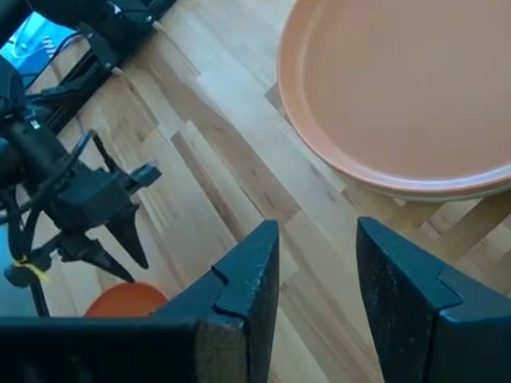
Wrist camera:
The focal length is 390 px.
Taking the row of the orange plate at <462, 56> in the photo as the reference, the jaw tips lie below it.
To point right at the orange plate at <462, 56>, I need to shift 9 cm right and 4 cm up.
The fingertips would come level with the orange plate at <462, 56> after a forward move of 13 cm.
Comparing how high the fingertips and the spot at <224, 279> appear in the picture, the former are higher.
